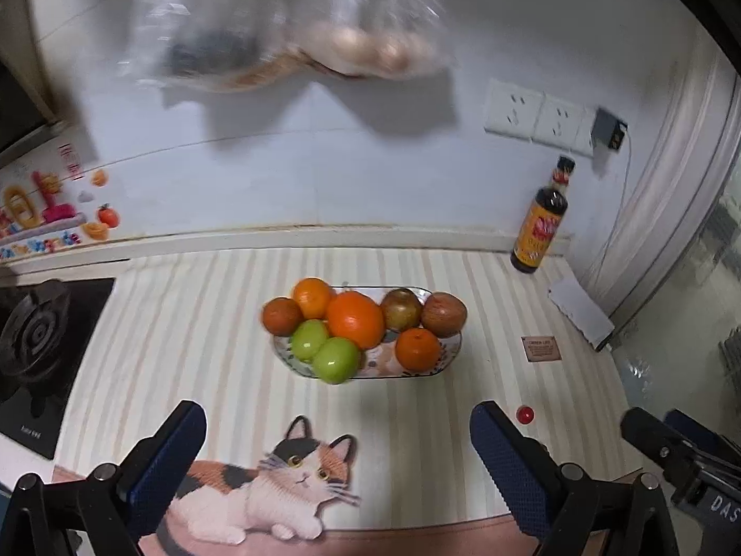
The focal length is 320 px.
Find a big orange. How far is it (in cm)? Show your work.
Pixel: (355, 317)
Edges: (328, 305), (384, 332)
Size in pixels = √((384 - 328)² + (332 - 305)²) = 62 px
Actual size ≈ 8.2 cm
Depth = focal length × actual size / size in pixels = 320 × 8.2 / 62 = 42.3 cm
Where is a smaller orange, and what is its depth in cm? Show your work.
Pixel: (417, 346)
Edges: (418, 327), (418, 372)
Size in pixels = 372 - 327 = 45 px
Actual size ≈ 5.9 cm
Depth = focal length × actual size / size in pixels = 320 × 5.9 / 45 = 42.0 cm
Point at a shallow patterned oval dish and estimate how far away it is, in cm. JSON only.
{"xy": [379, 360], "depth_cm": 44.4}
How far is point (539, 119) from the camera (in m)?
0.36
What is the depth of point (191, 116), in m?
0.39
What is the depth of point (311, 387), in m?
0.43
